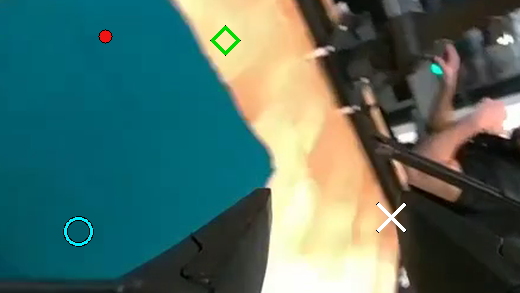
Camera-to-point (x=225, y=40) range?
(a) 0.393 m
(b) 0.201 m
a
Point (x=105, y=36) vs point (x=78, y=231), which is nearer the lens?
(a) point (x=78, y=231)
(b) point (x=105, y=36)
a
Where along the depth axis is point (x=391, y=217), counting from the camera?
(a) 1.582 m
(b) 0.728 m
b
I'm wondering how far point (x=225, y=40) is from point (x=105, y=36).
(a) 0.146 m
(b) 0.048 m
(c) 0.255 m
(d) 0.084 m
a
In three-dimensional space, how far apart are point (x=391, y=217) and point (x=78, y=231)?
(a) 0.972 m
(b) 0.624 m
b
